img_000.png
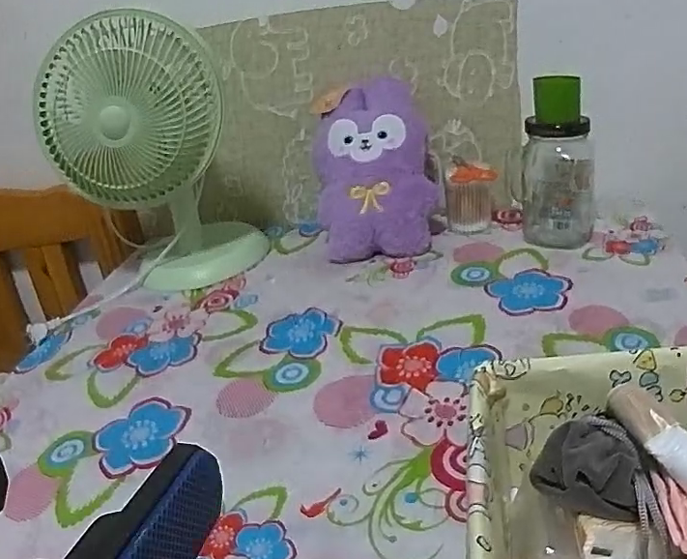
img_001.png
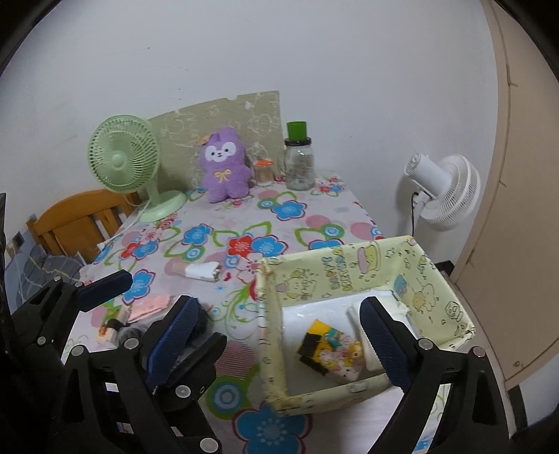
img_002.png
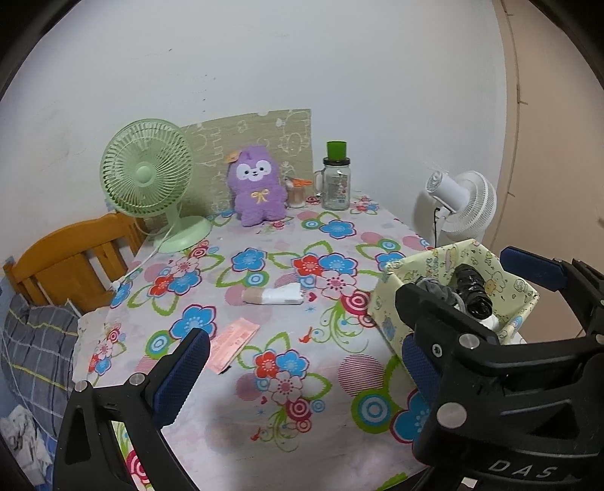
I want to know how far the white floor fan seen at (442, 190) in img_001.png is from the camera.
Close to 544 millimeters.
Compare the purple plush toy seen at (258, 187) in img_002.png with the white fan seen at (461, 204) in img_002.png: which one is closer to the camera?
The purple plush toy.
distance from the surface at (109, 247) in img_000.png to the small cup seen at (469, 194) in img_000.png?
The distance is about 533 millimeters.
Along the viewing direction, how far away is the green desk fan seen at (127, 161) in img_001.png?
Close to 407 millimeters.
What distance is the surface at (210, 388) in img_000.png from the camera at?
Somewhere near 498 millimeters.
